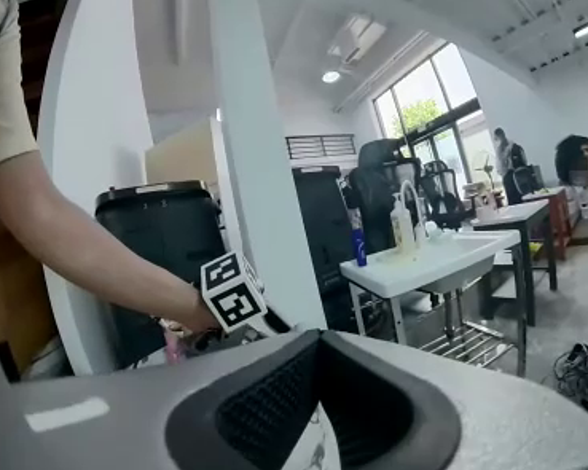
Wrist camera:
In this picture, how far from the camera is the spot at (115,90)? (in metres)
approximately 1.62 metres

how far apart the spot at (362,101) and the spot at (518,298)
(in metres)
approximately 7.48 metres

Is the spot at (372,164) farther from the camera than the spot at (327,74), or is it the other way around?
the spot at (327,74)

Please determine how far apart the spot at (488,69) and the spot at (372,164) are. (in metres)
approximately 4.64 metres

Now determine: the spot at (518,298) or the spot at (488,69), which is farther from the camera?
the spot at (488,69)

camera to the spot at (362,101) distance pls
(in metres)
approximately 6.69 metres

